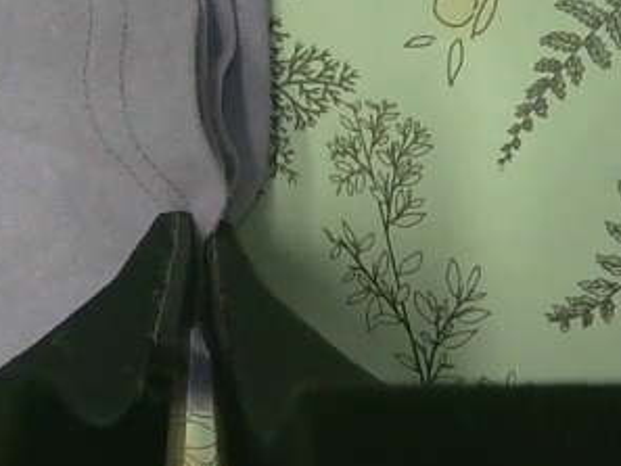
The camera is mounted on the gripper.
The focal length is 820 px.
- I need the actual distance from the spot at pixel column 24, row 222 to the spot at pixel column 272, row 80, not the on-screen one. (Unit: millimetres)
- 58 mm
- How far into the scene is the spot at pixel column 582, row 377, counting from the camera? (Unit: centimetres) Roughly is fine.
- 15 cm
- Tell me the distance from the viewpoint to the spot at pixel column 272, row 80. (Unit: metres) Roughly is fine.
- 0.15 m
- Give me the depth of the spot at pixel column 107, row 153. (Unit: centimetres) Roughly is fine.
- 15 cm
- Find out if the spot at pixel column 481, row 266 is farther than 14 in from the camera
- No
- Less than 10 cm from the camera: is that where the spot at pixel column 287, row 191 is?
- No
